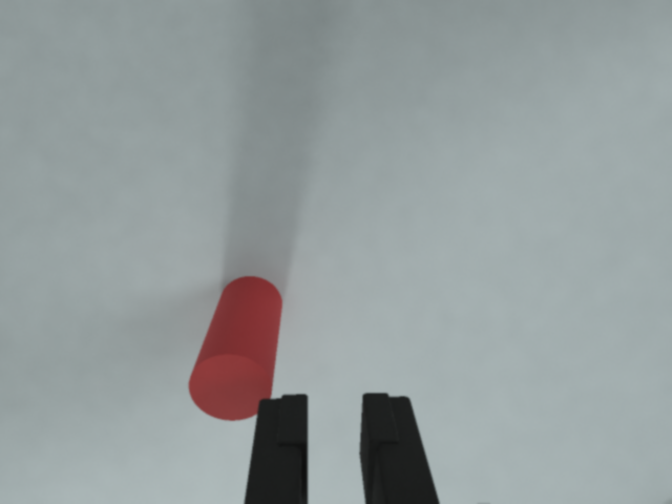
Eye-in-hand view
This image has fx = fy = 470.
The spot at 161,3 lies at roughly 16.9 cm from the camera.
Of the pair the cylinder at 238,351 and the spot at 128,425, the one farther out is the spot at 128,425.
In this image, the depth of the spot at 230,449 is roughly 25.5 cm.
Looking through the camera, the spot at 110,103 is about 18.2 cm away.
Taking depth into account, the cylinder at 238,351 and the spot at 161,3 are 12.8 cm apart.
